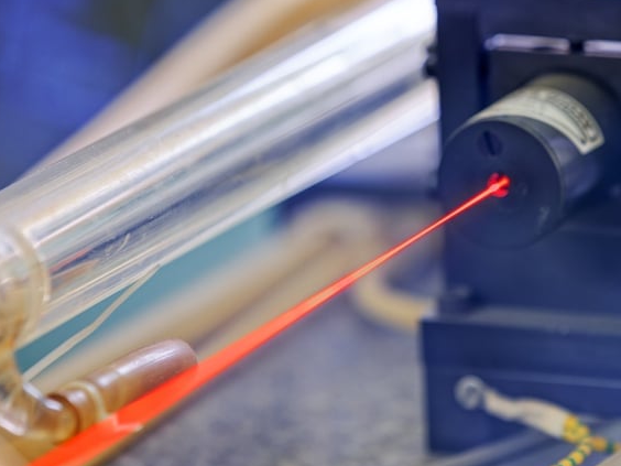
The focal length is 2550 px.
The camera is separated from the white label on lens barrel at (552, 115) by 0.70 meters.
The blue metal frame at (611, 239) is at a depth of 0.74 meters.
